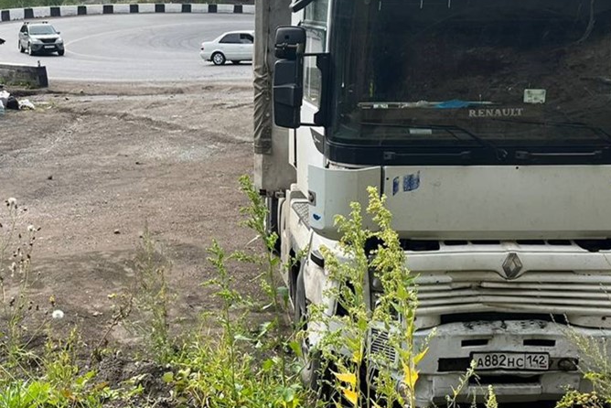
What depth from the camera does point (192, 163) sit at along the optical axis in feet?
43.1

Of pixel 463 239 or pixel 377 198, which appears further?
pixel 463 239

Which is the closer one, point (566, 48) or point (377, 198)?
point (377, 198)

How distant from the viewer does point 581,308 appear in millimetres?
4782

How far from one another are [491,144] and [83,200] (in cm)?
718

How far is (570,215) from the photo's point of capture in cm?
484

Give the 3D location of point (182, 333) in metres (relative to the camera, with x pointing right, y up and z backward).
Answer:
(-0.95, -0.99, -6.28)

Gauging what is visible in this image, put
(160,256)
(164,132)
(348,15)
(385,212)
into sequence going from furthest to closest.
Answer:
(164,132) > (160,256) > (348,15) > (385,212)

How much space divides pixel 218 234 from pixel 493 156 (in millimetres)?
5085

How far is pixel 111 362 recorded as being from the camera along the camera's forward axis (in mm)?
5366

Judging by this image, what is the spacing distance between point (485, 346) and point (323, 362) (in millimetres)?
962

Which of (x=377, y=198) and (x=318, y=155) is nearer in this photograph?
(x=377, y=198)

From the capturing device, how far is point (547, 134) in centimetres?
478

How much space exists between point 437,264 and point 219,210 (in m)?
5.96

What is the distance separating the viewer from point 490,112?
4.75 meters

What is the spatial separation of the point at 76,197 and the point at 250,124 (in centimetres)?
601

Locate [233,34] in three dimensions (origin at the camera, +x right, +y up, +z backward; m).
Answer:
(-2.63, 6.22, -29.63)

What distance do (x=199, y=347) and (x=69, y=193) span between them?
7009mm

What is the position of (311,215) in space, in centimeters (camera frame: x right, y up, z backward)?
(3, -7, -498)

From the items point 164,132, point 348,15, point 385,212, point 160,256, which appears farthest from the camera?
point 164,132

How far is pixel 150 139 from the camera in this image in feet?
49.9

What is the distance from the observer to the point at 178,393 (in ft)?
15.3

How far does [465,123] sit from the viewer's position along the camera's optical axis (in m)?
4.73
